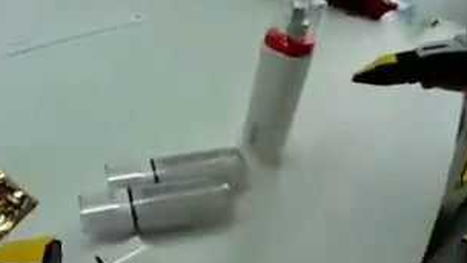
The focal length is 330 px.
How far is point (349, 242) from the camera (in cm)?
26.2
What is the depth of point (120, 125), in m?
0.332
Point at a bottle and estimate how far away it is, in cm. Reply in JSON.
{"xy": [284, 59], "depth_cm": 27.4}
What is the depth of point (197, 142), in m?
0.339
